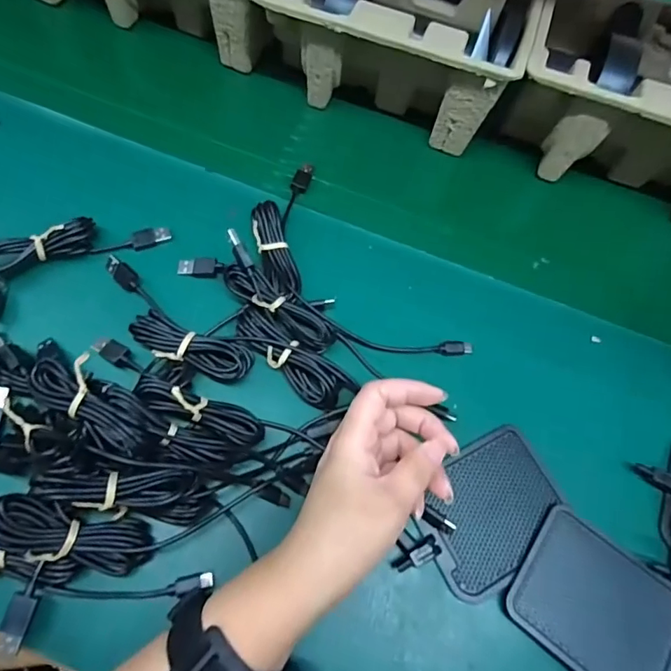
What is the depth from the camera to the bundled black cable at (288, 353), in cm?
36.0
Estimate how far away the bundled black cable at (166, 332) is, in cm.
36.5
